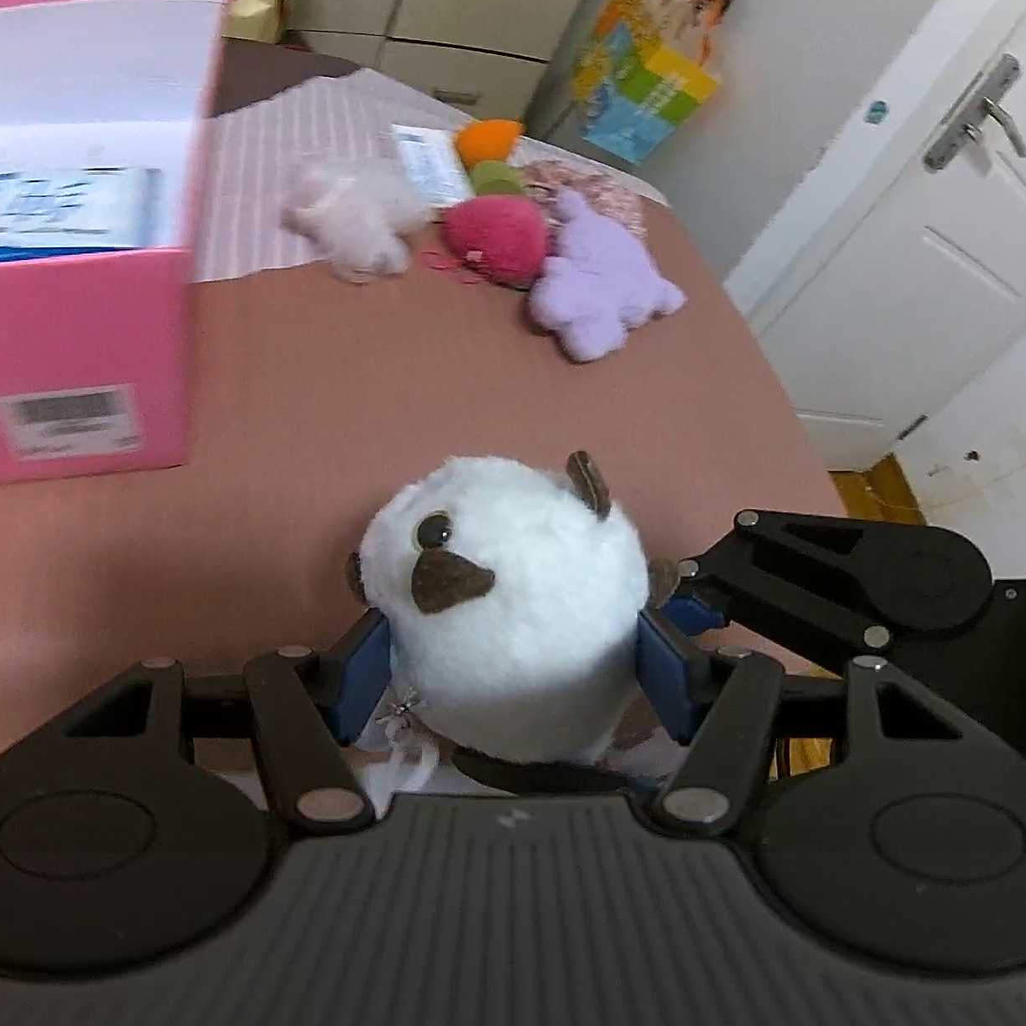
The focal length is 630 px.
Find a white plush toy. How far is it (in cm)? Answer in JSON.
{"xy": [509, 580], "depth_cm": 13.7}
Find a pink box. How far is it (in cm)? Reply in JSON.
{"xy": [82, 74], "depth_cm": 26.4}
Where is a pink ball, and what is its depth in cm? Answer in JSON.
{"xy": [500, 232], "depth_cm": 33.6}
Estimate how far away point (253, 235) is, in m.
0.303
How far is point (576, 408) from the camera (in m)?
0.325
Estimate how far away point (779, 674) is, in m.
0.092
